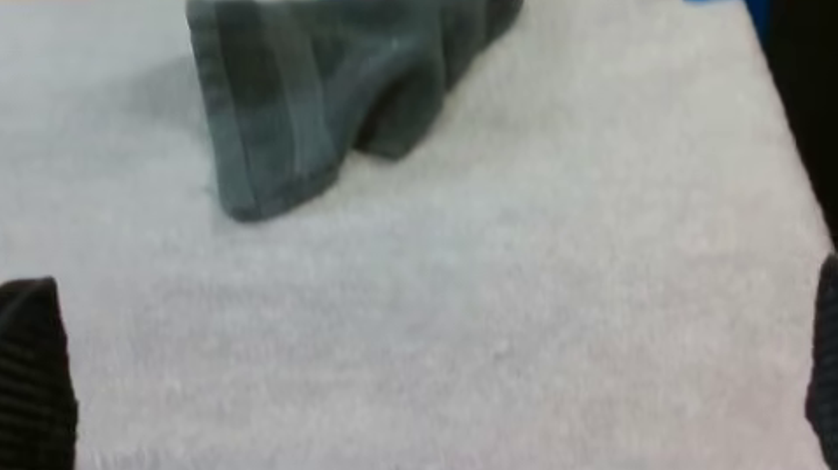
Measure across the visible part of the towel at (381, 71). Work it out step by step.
Real size ≈ 17.7 cm
Opposite edges: (207, 113), (486, 46)
Size in the image = √((486 - 207)² + (113 - 46)²) = 287 px
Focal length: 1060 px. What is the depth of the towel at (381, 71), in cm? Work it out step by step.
Distance from the camera = focal length · real size / size in the image = 1060 · 17.7 / 287 = 65.4 cm
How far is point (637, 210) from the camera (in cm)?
54.0
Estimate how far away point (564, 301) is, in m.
0.50
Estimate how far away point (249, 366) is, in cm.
48.3
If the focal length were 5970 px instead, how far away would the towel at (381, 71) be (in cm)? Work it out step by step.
Distance from the camera = focal length · real size / size in the image = 5970 · 17.7 / 287 = 368.2 cm
